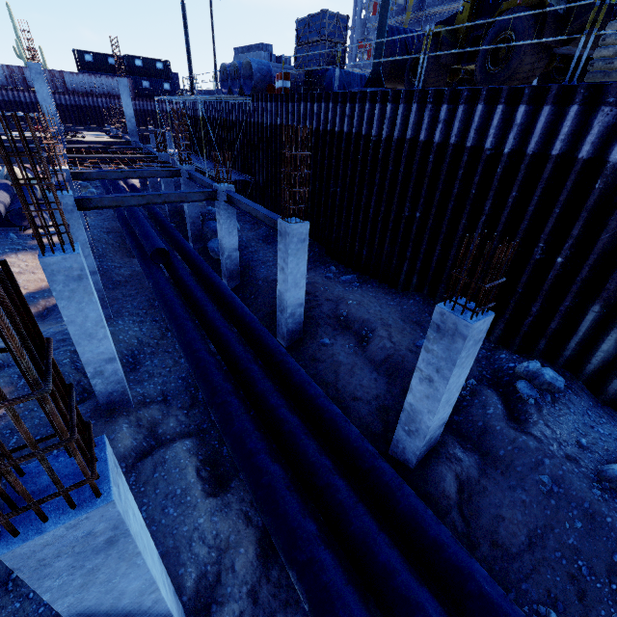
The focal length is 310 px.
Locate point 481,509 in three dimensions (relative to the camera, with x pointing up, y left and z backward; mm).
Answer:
(-3680, -3168, -5648)

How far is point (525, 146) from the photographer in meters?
7.04

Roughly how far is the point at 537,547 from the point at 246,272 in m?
12.4

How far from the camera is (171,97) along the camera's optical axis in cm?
2383

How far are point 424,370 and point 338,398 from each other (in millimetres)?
3226

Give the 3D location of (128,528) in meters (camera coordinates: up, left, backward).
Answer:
(-1.68, 1.37, -2.35)

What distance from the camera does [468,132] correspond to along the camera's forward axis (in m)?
8.01

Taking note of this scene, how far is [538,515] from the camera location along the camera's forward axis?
17.7ft

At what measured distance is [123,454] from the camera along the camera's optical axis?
657 cm

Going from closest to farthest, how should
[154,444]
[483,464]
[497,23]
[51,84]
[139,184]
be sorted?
1. [483,464]
2. [154,444]
3. [497,23]
4. [139,184]
5. [51,84]

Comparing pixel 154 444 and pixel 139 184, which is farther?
pixel 139 184

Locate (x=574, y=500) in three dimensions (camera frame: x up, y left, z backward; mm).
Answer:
(-3327, -4594, -5336)

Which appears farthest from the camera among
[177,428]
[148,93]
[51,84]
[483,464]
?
[148,93]

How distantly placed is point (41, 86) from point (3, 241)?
9.89m

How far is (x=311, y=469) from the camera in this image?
210 inches

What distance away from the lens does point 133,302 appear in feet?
42.5

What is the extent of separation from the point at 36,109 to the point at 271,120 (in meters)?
41.8

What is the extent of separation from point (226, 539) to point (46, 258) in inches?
237

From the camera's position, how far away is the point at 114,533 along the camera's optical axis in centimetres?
229

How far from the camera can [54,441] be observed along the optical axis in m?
6.61

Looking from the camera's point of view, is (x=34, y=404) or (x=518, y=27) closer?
(x=34, y=404)

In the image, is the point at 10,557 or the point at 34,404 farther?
the point at 34,404

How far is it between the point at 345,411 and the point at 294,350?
2661 millimetres
